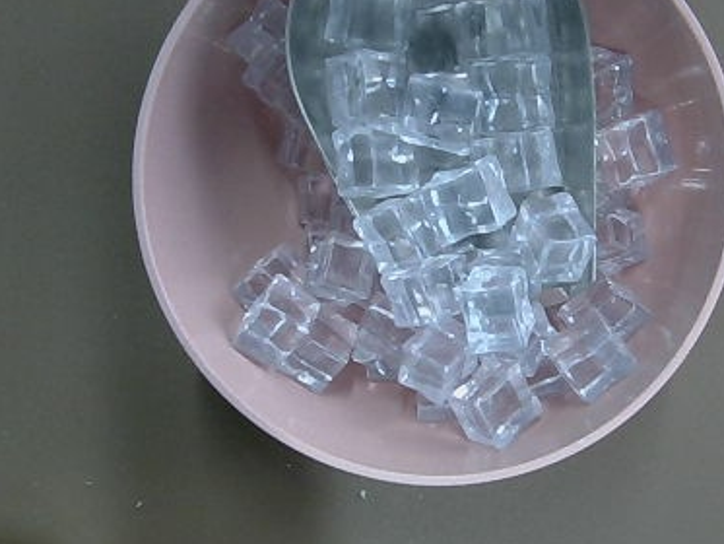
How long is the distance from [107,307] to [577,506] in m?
0.224

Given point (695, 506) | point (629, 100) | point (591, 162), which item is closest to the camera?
point (591, 162)

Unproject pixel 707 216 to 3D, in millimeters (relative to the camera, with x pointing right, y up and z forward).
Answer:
(120, 20, 304)

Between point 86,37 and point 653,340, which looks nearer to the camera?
point 653,340

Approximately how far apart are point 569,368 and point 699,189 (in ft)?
0.259

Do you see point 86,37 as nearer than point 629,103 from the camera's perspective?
No

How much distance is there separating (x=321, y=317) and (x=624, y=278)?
118 mm

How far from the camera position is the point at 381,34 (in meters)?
0.303

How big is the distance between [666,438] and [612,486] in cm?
3.2

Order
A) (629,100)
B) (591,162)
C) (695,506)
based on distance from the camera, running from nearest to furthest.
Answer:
1. (591,162)
2. (629,100)
3. (695,506)

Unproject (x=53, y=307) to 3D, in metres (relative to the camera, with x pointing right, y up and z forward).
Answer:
(-0.133, -0.016, 0.406)

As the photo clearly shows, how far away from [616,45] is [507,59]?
0.193 ft

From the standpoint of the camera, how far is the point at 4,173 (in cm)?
40.6

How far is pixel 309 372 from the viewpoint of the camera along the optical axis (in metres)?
0.333

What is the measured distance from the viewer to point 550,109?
298mm

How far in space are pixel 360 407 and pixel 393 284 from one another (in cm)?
5.7

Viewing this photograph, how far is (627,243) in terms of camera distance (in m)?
0.344

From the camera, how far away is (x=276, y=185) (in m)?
0.377

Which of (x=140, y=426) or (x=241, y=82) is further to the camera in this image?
(x=140, y=426)

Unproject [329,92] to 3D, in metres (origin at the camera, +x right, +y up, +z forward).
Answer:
(-0.011, 0.060, 0.307)

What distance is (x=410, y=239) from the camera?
30.7 centimetres

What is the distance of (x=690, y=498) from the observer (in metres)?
0.384

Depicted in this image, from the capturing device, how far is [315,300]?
1.100 ft
